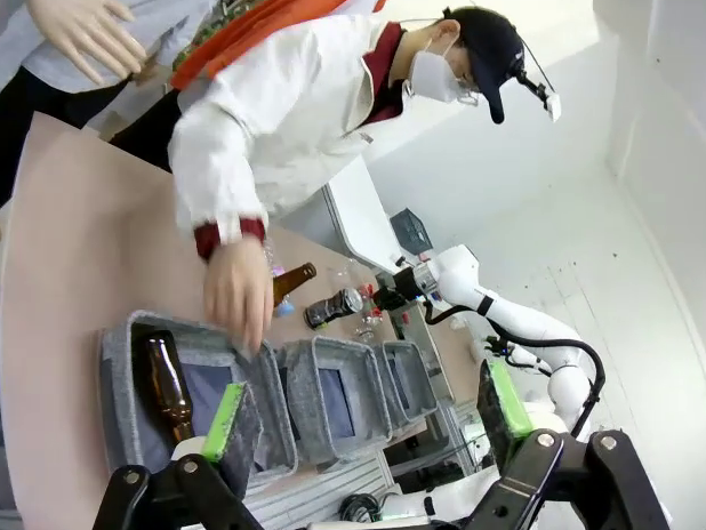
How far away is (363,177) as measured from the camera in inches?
79.15

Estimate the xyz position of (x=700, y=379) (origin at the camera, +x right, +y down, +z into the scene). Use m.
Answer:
(2.965, 0.961, 2.518)

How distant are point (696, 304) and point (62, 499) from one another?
3.737 meters

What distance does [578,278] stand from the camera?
10.627ft

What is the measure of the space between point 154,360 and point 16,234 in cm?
24.8

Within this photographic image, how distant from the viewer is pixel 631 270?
3.006 metres

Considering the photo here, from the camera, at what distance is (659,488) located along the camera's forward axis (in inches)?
98.54

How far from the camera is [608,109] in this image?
240.4 centimetres

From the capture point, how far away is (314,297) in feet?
3.367

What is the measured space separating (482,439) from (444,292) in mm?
1318

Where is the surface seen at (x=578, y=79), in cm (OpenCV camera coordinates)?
(137.5, -114.3, 209.1)

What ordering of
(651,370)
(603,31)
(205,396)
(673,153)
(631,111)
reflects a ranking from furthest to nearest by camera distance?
(651,370)
(631,111)
(673,153)
(603,31)
(205,396)

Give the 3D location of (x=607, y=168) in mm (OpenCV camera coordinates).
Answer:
(2296, -884, 3185)

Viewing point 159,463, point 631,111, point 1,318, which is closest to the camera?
point 1,318

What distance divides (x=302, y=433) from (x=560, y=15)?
2473 millimetres

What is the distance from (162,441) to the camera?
46.4cm

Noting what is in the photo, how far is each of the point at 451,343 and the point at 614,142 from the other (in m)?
2.111

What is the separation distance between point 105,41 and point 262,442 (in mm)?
612

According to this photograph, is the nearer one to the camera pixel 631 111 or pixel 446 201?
pixel 631 111

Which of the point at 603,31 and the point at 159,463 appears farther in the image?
the point at 603,31

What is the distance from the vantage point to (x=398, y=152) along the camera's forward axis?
8.441 ft

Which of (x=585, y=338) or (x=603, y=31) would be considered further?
(x=585, y=338)

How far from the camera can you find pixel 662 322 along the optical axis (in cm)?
279.9
